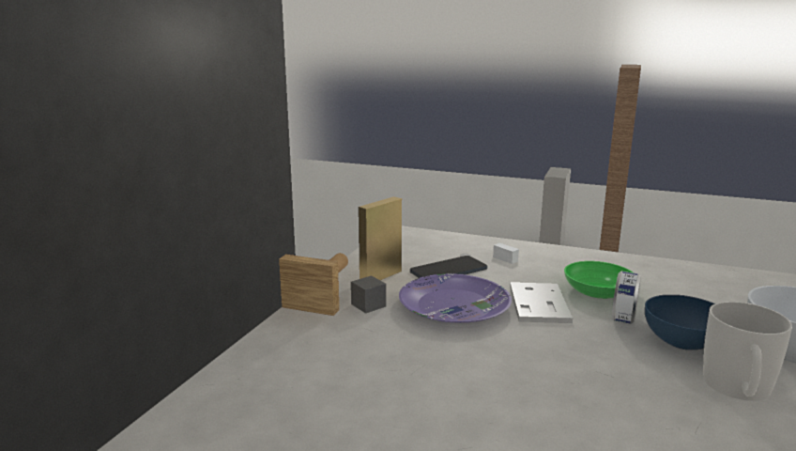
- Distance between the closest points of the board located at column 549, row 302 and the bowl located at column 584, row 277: 1.9 cm
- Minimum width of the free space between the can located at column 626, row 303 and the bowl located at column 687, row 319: 1.3 cm
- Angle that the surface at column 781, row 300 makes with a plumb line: 16°
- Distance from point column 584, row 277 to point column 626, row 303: 20.3 cm
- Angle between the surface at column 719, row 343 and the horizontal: 88°
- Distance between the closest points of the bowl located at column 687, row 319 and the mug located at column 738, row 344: 0.7 cm
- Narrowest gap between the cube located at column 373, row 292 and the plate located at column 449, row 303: 2.2 cm
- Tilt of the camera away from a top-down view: 72°
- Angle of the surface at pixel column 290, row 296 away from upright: 0°
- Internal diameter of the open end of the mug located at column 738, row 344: 9.3 cm
